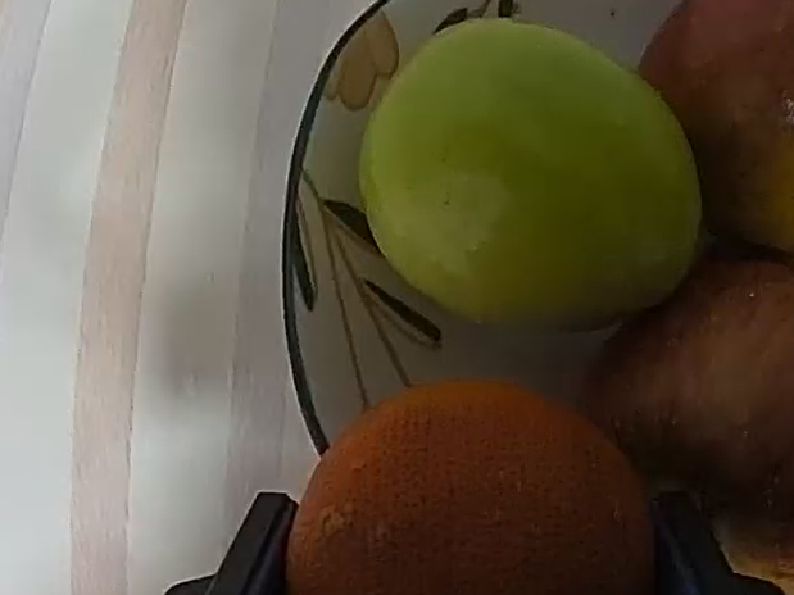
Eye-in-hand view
Determine whether the green apple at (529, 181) must move left or right to become horizontally centred in the image.
Answer: left
Is the green apple over 14 centimetres across?
Answer: no
